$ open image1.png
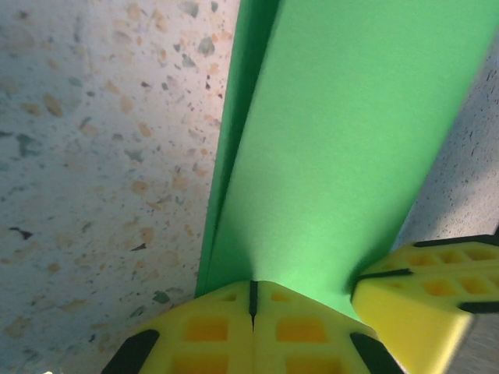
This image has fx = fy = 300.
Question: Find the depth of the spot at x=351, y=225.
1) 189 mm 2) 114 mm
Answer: 2

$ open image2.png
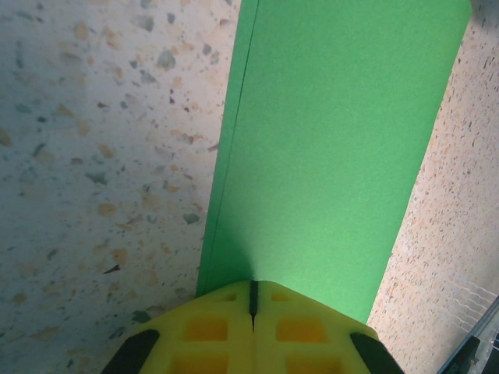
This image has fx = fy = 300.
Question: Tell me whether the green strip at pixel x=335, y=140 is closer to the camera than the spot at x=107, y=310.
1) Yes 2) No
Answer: 2

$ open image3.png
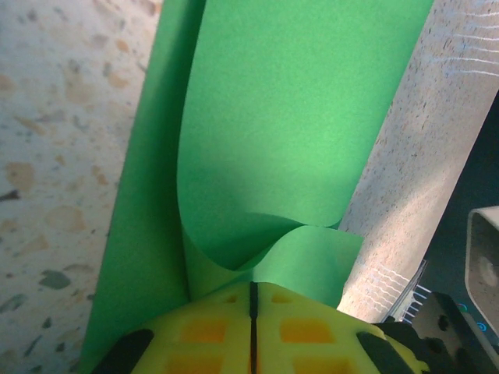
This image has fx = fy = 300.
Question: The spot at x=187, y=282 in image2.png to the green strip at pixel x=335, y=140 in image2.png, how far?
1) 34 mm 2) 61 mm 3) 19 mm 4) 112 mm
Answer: 2

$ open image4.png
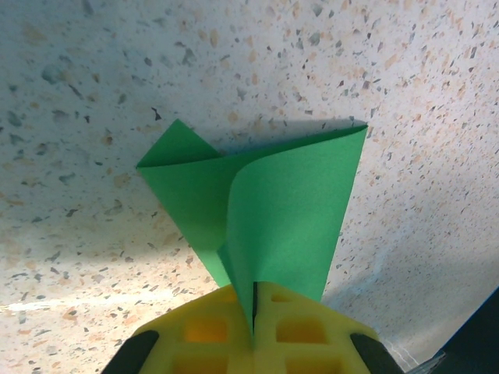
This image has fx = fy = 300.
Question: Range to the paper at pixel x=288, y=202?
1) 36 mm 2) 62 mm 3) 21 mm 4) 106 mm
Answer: 4

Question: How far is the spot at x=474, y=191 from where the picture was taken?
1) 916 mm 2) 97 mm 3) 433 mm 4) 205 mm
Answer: 4

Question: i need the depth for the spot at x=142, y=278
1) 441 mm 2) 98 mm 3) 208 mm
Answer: 2

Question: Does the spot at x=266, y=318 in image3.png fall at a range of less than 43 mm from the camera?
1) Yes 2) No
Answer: 2

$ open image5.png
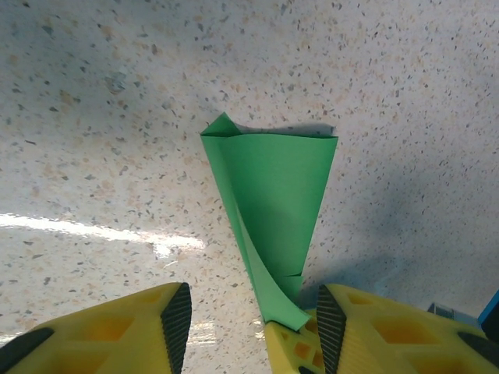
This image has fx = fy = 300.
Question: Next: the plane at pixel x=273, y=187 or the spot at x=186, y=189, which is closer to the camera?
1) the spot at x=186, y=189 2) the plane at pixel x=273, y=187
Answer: 1

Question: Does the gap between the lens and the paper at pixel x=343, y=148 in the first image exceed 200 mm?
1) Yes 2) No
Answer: 2

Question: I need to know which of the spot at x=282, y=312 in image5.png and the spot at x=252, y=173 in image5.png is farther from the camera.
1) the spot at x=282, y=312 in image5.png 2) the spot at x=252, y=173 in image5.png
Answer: 1

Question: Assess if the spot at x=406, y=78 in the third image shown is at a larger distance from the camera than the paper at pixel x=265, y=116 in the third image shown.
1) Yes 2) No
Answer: 1

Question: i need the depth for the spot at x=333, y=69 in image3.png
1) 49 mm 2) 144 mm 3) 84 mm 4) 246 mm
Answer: 3

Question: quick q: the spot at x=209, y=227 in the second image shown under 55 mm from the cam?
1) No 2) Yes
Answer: 1

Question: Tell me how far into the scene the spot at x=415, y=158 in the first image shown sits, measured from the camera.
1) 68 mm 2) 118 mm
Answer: 2

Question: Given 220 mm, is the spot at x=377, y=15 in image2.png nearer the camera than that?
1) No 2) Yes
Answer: 2

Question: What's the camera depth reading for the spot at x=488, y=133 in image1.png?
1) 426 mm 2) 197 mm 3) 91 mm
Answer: 2

